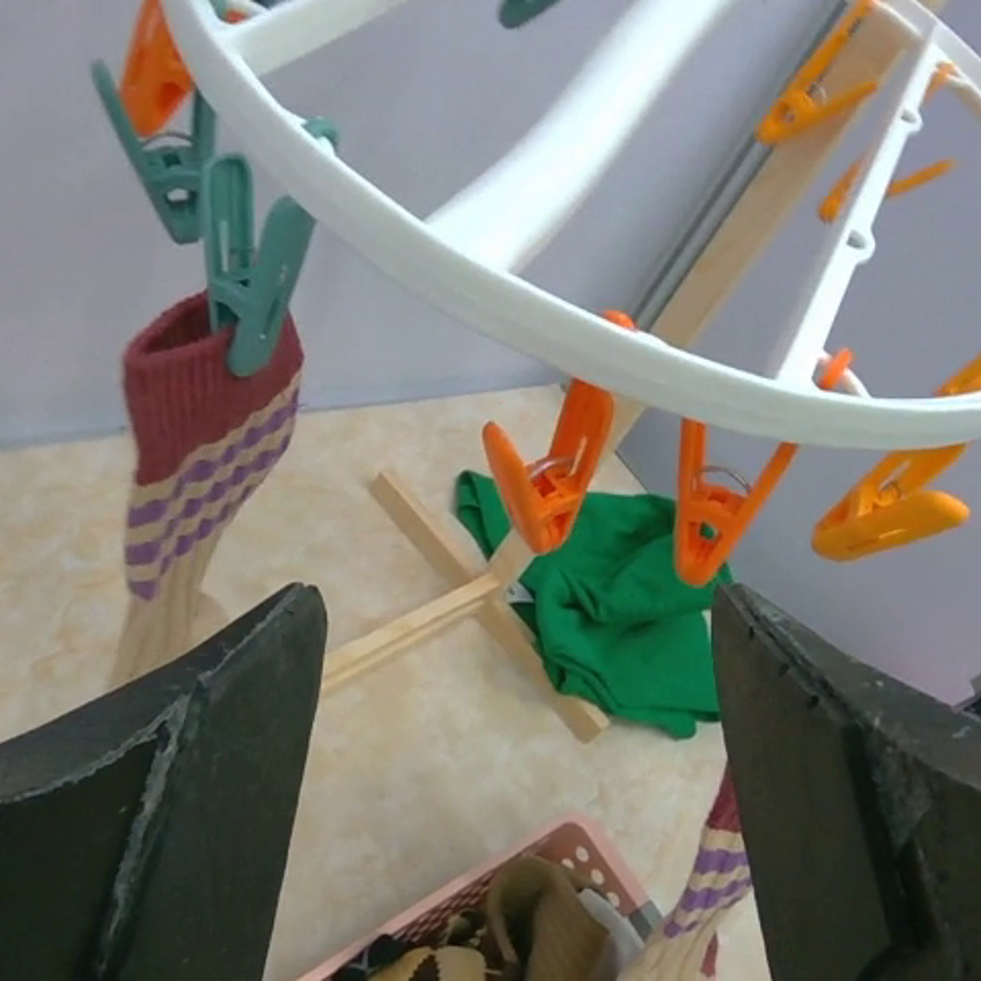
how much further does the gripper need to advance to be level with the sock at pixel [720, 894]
About 0.6 inches.

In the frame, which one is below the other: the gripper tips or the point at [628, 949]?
The point at [628, 949].

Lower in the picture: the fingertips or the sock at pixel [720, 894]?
The sock at pixel [720, 894].

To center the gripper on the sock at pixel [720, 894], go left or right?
Right.

